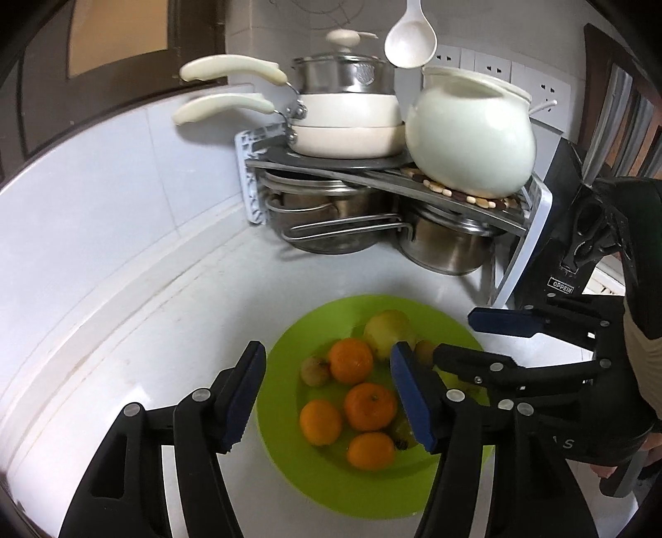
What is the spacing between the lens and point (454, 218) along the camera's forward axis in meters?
0.274

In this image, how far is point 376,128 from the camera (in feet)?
0.863

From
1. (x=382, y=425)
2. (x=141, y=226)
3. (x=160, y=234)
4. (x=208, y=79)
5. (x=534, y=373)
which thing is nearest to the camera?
(x=534, y=373)

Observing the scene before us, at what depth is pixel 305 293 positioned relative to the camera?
0.313 metres

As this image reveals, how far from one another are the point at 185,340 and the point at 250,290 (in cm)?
10.6

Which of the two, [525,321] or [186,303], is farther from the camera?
[186,303]

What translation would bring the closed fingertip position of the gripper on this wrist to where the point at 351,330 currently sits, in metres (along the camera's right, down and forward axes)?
(0.024, 0.017, 0.129)

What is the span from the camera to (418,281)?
327 mm

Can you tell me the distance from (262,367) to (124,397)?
0.227 metres

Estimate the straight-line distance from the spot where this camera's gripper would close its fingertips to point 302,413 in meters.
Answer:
0.083

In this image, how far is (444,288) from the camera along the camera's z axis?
0.317 meters

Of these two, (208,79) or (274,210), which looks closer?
(208,79)

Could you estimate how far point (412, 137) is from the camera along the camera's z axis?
0.737 feet

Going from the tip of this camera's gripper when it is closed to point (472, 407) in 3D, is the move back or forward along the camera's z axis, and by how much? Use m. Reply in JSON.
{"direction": "back", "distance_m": 0.065}

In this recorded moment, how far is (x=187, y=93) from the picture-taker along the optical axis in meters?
0.245

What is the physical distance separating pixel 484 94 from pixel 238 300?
349 mm

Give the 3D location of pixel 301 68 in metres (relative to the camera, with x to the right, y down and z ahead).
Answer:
(-0.034, -0.269, 0.240)

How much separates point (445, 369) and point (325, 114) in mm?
290

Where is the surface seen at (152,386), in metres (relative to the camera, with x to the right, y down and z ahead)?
(-0.188, 0.113, 0.207)

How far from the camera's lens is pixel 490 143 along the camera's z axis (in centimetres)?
17.1

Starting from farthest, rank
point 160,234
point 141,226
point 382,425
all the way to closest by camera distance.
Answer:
point 160,234 → point 141,226 → point 382,425

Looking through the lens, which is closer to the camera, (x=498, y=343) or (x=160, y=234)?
(x=498, y=343)

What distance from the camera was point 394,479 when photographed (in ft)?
0.484

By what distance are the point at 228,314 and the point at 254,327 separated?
42mm

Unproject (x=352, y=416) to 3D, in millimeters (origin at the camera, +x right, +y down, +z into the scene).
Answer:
(18, 102, 172)

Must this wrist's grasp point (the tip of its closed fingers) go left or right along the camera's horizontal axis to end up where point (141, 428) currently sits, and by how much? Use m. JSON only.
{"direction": "left", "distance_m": 0.058}

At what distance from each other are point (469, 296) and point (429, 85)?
263 mm
